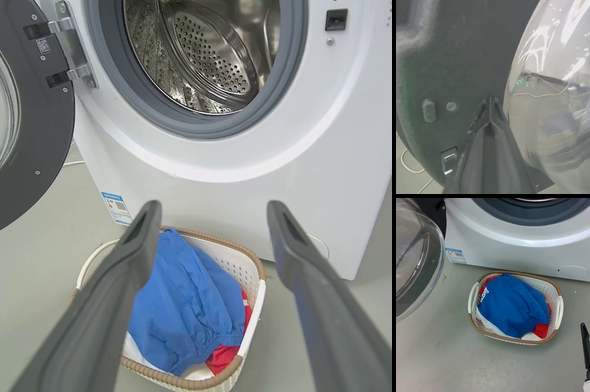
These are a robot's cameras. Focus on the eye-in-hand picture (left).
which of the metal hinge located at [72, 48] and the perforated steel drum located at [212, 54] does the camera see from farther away the perforated steel drum
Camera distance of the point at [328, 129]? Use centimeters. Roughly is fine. 35 cm
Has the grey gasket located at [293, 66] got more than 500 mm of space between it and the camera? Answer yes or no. no
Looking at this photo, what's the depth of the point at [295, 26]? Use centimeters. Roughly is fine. 31 cm
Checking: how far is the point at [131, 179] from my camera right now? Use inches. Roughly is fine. 24 in
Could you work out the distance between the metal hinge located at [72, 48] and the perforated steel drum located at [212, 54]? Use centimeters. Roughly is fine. 40 cm
